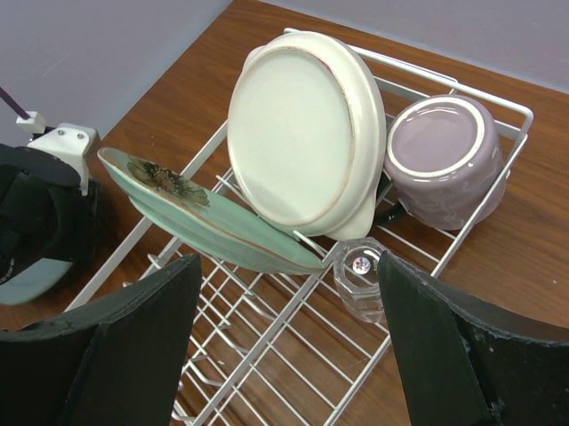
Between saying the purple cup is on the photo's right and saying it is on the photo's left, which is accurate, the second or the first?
the first
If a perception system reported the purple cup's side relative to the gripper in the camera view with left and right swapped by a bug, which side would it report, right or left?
left
